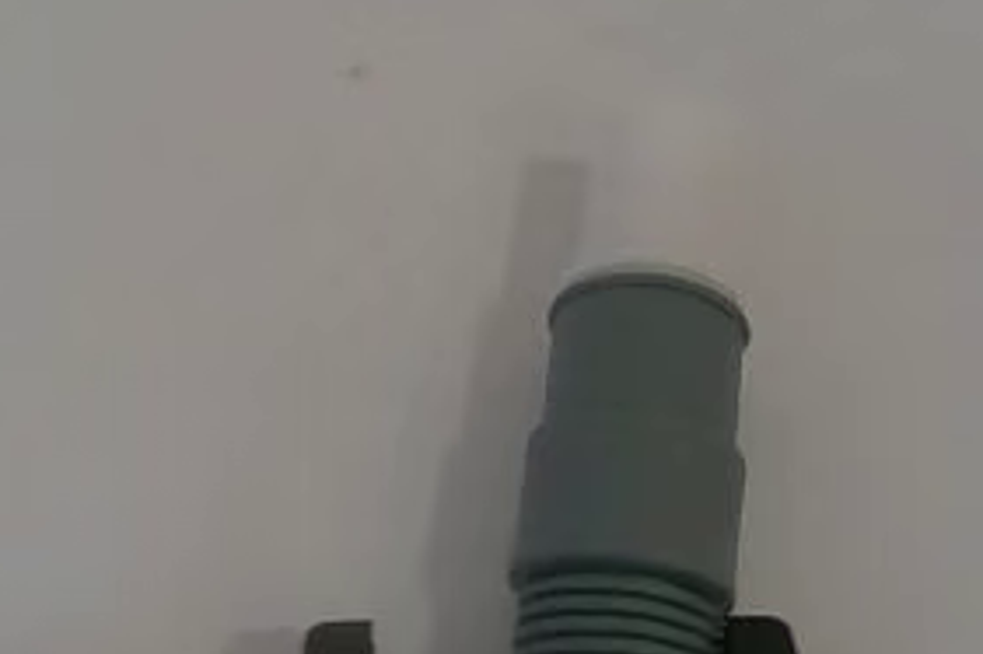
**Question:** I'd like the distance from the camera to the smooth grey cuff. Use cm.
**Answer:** 16.6 centimetres

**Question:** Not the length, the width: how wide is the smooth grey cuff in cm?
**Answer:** 2.4 centimetres

